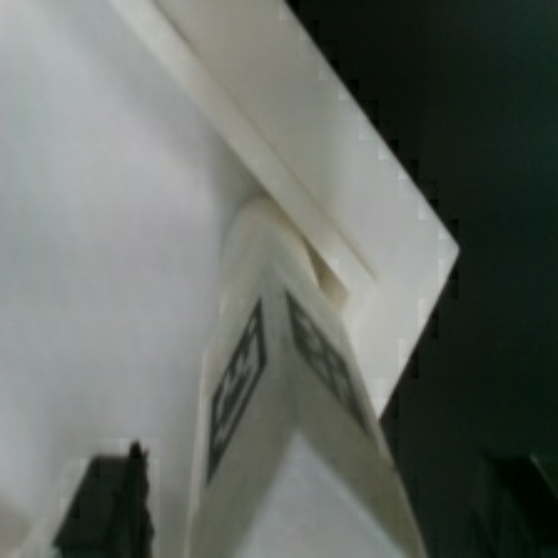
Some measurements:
Query: Estimate how far from the lens the point at column 280, row 26 is. No need to be exact.
Result: The camera depth at the point at column 280, row 26 is 111 mm.
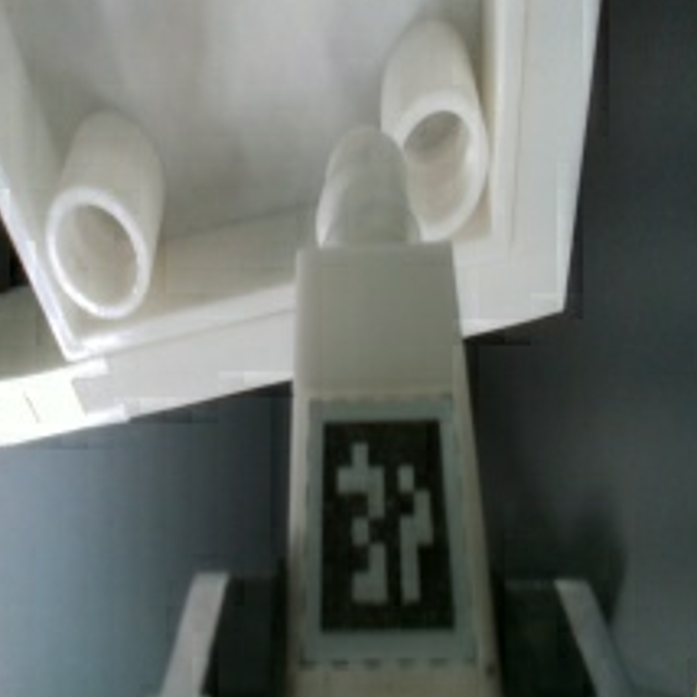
Query: Estimate how far from the lens the point at column 24, row 327 is. No need to be exact.
Result: The camera depth at the point at column 24, row 327 is 207 mm.
